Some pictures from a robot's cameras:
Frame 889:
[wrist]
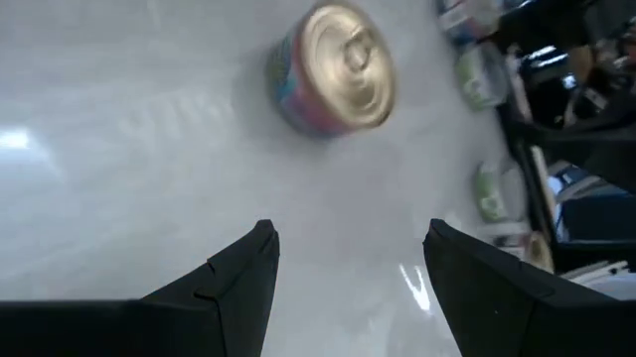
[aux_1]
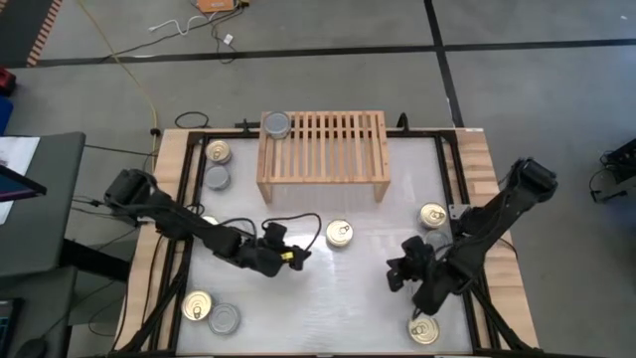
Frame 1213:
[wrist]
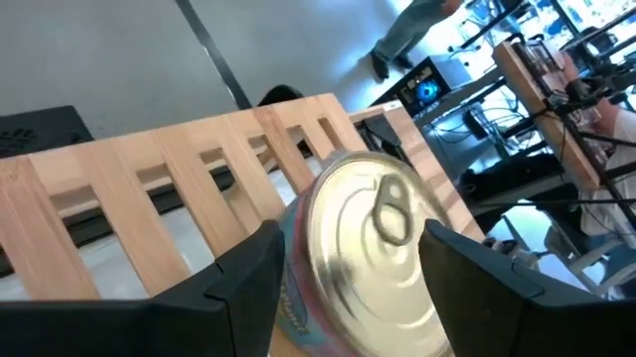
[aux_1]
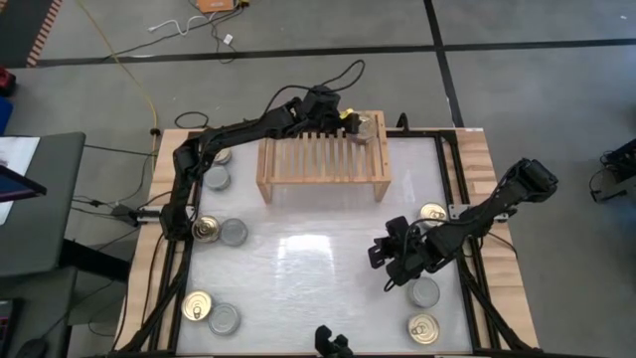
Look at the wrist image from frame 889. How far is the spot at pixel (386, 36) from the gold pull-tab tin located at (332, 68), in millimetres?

155 mm

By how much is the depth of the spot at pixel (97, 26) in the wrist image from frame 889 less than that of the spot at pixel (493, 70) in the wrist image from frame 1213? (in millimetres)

1372 mm

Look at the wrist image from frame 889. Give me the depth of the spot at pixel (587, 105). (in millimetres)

332 mm

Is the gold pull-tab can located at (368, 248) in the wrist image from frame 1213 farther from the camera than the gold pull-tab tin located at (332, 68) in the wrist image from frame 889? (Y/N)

N

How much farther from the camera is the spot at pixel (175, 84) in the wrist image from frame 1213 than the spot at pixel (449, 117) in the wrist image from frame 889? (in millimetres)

929 mm

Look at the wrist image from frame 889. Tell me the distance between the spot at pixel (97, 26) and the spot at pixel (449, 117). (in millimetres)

352 mm

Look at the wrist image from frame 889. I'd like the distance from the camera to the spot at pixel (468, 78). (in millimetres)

415 mm

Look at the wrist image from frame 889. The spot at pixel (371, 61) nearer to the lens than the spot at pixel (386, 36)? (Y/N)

Y

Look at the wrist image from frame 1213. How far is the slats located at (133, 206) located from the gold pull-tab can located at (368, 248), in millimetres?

87 mm

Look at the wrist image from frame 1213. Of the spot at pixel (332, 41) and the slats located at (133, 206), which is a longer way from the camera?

The spot at pixel (332, 41)

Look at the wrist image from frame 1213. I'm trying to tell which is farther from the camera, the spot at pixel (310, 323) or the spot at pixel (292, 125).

The spot at pixel (292, 125)

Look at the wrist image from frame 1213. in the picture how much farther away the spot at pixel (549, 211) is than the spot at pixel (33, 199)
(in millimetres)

1730 mm

